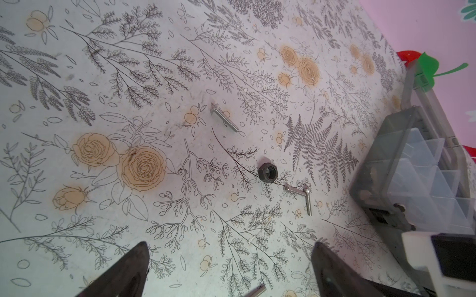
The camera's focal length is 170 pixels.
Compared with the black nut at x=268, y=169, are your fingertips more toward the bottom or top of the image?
Bottom
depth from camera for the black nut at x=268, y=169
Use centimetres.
20.5 cm
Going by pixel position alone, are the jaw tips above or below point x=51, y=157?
Below
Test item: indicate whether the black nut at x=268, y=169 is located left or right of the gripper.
Right
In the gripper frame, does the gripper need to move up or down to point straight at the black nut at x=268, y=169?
Down
